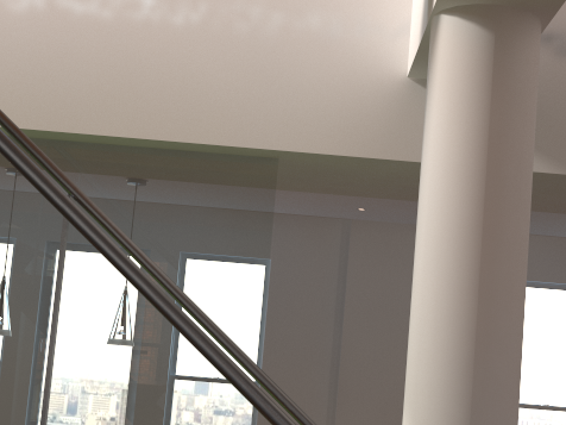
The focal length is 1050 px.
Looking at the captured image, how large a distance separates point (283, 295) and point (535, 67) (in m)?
5.56

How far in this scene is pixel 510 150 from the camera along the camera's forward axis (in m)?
2.97

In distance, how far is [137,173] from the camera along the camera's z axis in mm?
3950

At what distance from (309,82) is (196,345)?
7.63ft

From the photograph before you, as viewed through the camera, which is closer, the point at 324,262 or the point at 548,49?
the point at 548,49

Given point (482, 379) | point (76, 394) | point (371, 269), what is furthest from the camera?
point (371, 269)

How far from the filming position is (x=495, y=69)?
9.81ft

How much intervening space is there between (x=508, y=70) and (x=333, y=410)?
5.70 meters

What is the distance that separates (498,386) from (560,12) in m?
1.61

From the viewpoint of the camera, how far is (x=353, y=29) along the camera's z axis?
3866 millimetres

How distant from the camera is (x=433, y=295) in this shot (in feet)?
9.68

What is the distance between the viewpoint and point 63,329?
387 cm

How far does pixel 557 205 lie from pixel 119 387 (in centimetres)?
197

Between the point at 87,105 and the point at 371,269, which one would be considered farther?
the point at 371,269

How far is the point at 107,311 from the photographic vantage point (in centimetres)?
388

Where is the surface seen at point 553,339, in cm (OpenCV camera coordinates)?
(221, 104, 851)

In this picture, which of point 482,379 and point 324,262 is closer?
point 482,379

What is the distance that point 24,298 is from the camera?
389 centimetres

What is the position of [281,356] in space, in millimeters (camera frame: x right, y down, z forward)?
(-14, 1151, 8406)

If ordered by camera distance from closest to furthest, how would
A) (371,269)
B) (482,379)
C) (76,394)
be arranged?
(482,379) → (76,394) → (371,269)

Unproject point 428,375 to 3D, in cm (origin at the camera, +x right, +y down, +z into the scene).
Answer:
(41, 45, 292)

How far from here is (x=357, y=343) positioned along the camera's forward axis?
8282 mm

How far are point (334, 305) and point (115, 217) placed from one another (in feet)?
15.4
